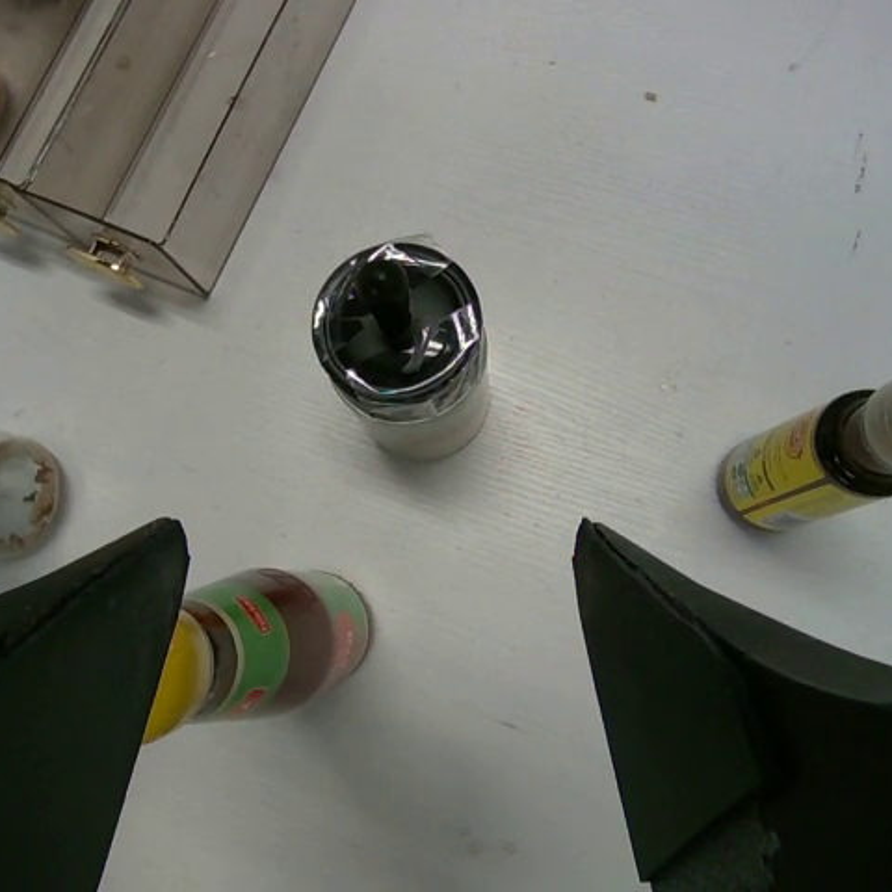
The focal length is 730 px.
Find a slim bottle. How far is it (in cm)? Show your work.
Pixel: (861, 450)
Endpoints: (846, 394), (882, 497)
Size in pixels = √((882 - 846)² + (497 - 394)²) = 109 px
Physical size ≈ 3.5 cm
Depth = focal length · physical size / size in pixels = 730 · 3.5 / 109 = 23.4 cm
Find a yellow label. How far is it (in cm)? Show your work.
Pixel: (777, 484)
Endpoints: (767, 431), (809, 522)
Size in pixels = √((809 - 767)² + (522 - 431)²) = 100 px
Physical size ≈ 3.9 cm
Depth = focal length · physical size / size in pixels = 730 · 3.9 / 100 = 28.5 cm
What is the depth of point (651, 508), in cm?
34.3
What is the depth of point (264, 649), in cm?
21.1
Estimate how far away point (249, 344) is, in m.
0.381
